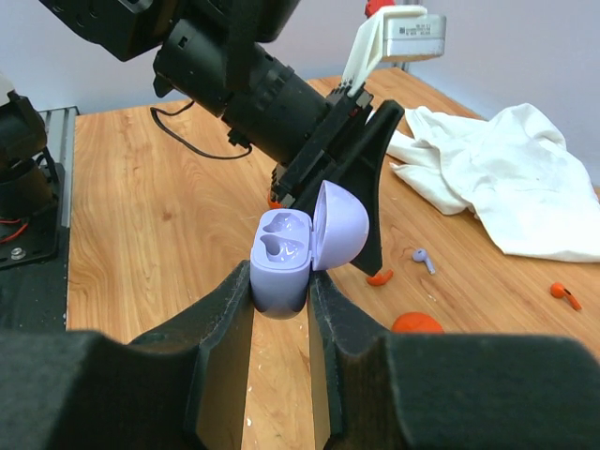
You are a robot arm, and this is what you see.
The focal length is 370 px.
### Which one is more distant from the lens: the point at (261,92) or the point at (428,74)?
the point at (428,74)

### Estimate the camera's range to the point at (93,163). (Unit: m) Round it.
0.55 m

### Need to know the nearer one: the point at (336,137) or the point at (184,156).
the point at (336,137)

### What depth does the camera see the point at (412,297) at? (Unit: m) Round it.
0.38 m

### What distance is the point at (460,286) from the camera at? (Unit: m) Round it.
0.39 m

